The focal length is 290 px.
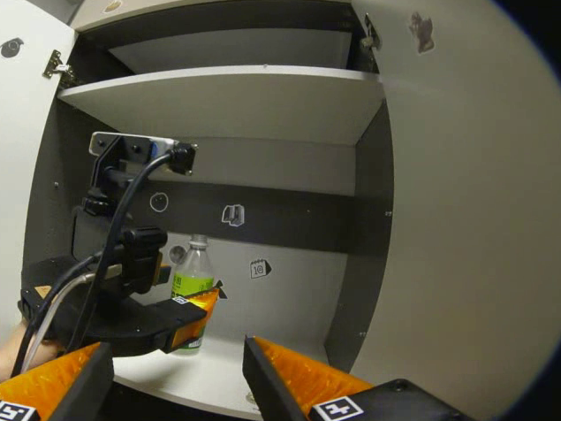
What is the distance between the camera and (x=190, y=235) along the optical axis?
0.518 m

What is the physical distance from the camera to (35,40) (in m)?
0.232

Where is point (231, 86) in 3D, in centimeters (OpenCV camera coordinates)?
(-5.2, -18.7, 34.3)

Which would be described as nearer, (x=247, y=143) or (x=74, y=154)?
(x=74, y=154)

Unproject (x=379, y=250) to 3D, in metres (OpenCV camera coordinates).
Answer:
(0.115, 0.048, 0.306)

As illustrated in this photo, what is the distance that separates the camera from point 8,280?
0.802 ft

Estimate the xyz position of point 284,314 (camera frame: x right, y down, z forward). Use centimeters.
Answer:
(1.8, 21.5, 50.0)

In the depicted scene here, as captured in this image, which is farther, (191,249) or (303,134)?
(303,134)

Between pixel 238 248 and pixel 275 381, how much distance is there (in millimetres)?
420

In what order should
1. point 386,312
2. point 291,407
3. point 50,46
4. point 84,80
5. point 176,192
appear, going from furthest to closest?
point 176,192
point 84,80
point 50,46
point 386,312
point 291,407

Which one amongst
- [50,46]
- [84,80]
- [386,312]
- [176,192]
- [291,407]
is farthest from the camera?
[176,192]

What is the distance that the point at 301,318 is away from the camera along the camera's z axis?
19.67 inches

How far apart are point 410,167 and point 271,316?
400 millimetres

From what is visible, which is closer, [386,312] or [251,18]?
[386,312]

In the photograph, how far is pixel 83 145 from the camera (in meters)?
0.400

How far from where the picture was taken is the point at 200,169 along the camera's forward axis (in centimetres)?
53.3

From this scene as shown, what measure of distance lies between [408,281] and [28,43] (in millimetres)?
559

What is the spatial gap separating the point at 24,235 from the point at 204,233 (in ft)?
1.056

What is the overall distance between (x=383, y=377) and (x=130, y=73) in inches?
28.75

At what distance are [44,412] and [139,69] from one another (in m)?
0.691

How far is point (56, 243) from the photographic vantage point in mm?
355

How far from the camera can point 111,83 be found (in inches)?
12.49

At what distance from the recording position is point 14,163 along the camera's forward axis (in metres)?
0.250
